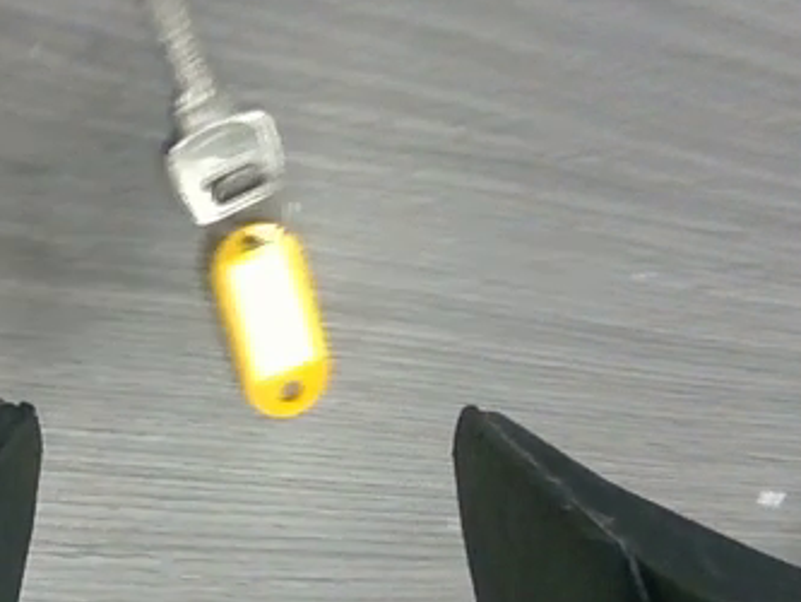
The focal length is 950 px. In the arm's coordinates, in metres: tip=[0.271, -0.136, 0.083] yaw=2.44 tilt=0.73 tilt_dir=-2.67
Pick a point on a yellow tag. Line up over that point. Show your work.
Yellow tag: at (260, 282)
Where the gripper would land: (146, 332)
Gap right in the picture ≈ 0.026 m
Gap up in the picture ≈ 0.011 m
Picture right, in the arm's axes = (cos(yaw), sin(yaw)) = (cos(2.44), sin(2.44)) = (-0.764, 0.645)
Picture up, in the arm's axes = (-sin(yaw), cos(yaw)) = (-0.645, -0.764)
Move = gap right * picture right + gap up * picture up = 0.026 * (-0.764, 0.645) + 0.011 * (-0.645, -0.764) = (-0.027, 0.008) m
Goal = tip + move = (0.271, -0.136) + (-0.027, 0.008) = (0.244, -0.128) m
Length of the move = sqrt((-0.027)^2 + 0.008^2) = 0.028 m
Lined up before moving (within 0.02 m)? 0.028 >= 0.02, so no
